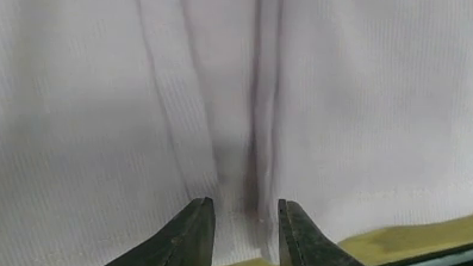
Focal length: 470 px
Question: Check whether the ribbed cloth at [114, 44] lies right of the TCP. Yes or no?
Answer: no

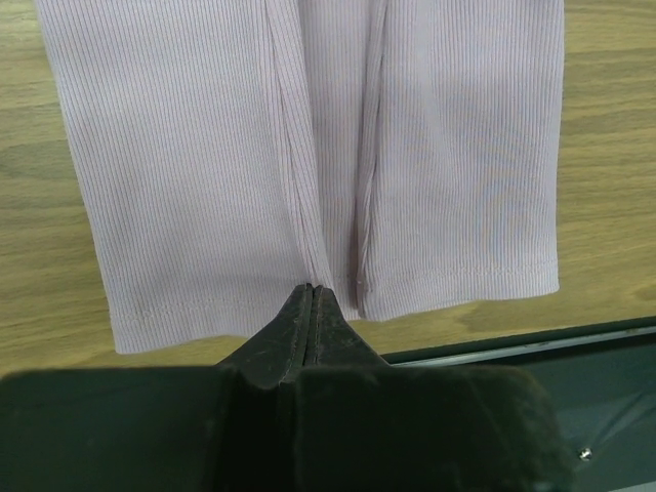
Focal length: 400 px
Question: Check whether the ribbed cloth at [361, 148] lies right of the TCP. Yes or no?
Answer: yes

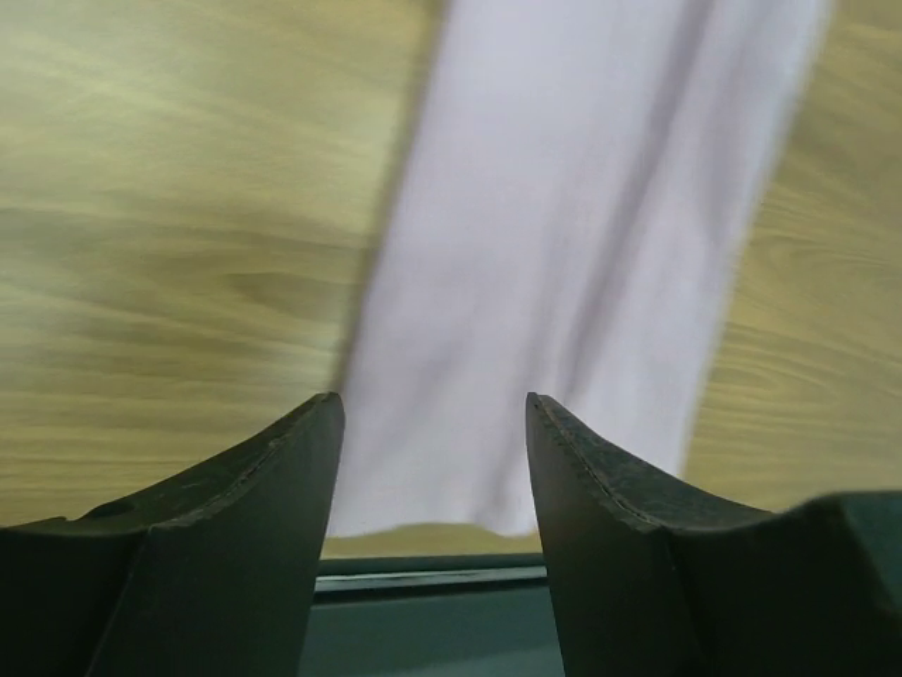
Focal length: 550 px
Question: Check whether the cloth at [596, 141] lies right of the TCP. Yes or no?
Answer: yes

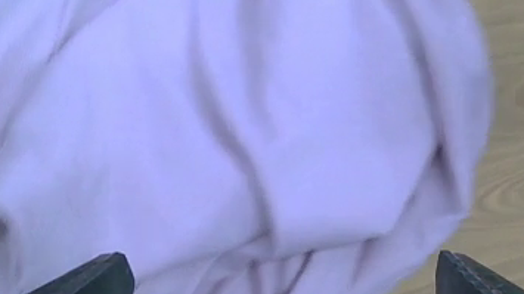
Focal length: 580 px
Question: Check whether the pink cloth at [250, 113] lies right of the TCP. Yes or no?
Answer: no

